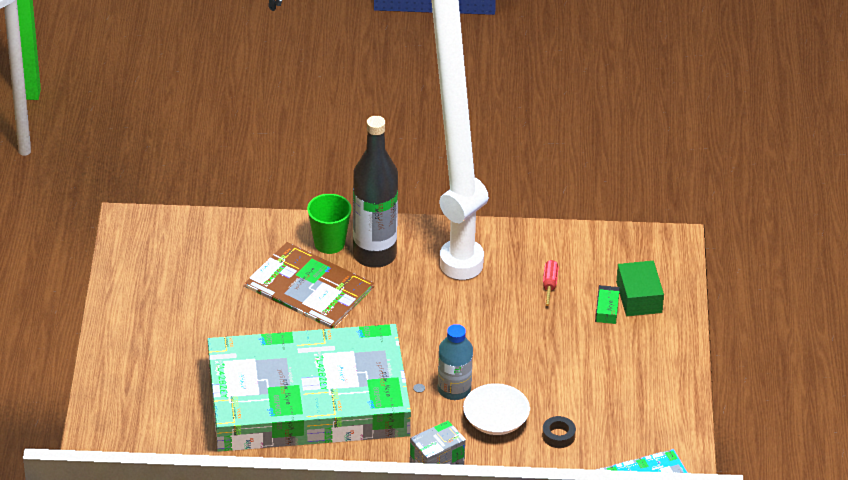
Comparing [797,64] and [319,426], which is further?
[797,64]

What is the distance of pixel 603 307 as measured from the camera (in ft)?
16.82

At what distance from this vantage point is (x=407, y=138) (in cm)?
672.6

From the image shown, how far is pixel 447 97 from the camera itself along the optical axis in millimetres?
4967

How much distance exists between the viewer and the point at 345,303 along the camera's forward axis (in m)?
5.14

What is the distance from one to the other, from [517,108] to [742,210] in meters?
0.58

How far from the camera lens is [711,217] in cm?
655.4

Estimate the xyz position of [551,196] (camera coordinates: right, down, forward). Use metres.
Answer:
(0.278, -0.095, 6.594)

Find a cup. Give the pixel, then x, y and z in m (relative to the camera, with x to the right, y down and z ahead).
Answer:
(329, 222), at (-0.162, -0.030, 5.181)

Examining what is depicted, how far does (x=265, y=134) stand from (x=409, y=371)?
1.78 meters

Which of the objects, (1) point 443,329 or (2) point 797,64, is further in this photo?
(2) point 797,64

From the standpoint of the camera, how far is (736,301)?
6.37 meters

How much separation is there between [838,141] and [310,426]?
222.6 cm

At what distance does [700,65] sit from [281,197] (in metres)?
1.05

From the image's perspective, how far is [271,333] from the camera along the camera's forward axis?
5016mm

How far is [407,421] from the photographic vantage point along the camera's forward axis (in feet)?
16.10

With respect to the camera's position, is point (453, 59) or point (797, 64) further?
point (797, 64)

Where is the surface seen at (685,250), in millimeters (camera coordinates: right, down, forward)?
(456, 18, 5267)
